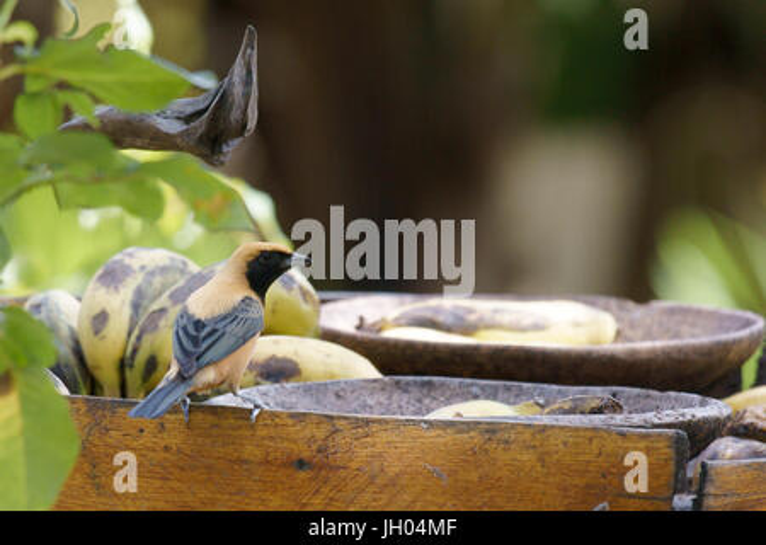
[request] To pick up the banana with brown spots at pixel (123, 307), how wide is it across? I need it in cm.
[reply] 3.7 cm
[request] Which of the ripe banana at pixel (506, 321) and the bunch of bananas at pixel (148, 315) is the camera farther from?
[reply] The ripe banana
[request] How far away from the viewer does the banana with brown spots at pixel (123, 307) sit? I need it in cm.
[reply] 103.3 cm
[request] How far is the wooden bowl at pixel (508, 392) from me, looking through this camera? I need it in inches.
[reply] 37.3 in
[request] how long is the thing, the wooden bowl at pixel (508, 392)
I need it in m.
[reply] 0.280 m
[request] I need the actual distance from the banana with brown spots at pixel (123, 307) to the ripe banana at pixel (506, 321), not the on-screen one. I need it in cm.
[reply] 27.6 cm
